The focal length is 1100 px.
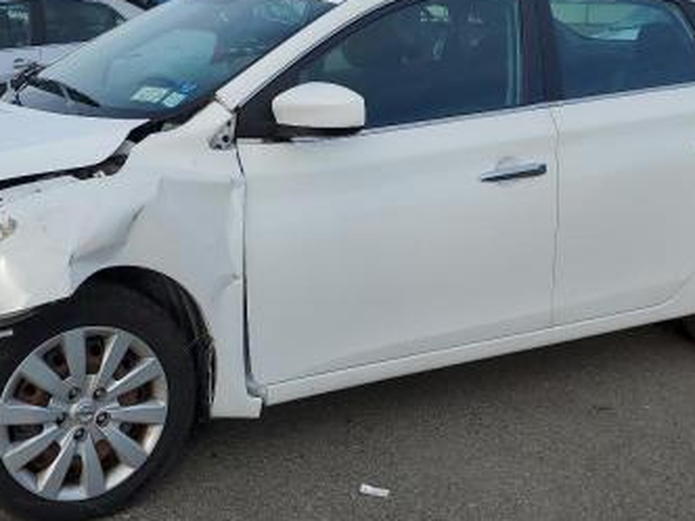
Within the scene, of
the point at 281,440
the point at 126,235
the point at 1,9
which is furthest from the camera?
the point at 1,9

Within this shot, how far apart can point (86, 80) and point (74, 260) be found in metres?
1.22

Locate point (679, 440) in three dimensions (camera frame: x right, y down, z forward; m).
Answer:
(1.21, 0.66, 4.11)

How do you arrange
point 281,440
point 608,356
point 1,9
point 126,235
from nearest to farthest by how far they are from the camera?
point 126,235
point 281,440
point 608,356
point 1,9

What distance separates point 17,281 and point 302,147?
3.39ft

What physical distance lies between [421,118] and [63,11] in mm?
6341

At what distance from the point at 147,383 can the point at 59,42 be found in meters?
6.48

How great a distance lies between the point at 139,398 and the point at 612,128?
6.71ft

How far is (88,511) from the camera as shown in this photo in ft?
10.9

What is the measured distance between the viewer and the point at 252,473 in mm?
3754

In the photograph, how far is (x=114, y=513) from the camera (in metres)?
3.40

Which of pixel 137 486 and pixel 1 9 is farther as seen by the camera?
pixel 1 9

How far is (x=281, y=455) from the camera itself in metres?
3.90

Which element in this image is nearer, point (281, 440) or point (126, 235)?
point (126, 235)

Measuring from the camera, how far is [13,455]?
10.4ft

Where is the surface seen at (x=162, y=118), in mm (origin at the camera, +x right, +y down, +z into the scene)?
(-591, -454, 3462)

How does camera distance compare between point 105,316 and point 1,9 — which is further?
point 1,9

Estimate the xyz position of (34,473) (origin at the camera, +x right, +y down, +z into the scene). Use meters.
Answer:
(-0.94, 0.64, 3.27)

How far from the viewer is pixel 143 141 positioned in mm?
3351

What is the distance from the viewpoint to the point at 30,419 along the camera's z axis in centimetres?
318

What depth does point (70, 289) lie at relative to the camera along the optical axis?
9.84 ft

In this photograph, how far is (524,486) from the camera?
3.71m

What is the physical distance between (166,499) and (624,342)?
2.51 metres
